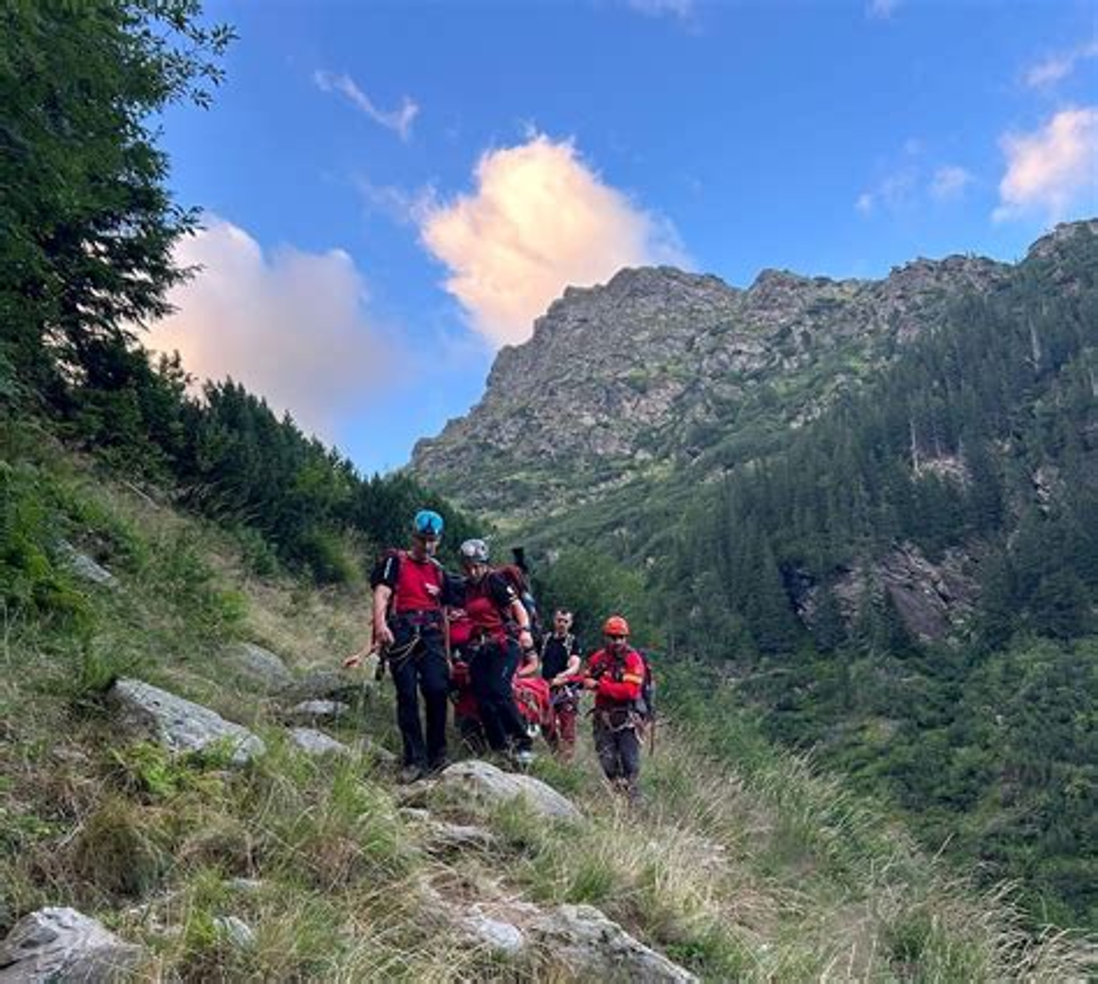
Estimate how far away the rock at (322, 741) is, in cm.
545.1
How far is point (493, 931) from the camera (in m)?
3.697
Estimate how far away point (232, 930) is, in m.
3.160
